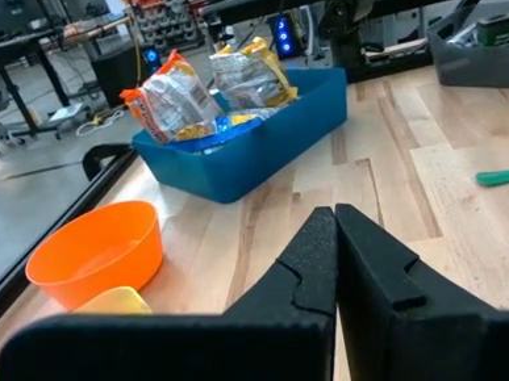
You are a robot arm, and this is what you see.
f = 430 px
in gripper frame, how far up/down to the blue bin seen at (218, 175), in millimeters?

Move 128 mm down.

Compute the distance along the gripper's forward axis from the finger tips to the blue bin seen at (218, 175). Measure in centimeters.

Something like 32.5 cm.

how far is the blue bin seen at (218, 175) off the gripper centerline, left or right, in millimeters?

90 mm left or so.

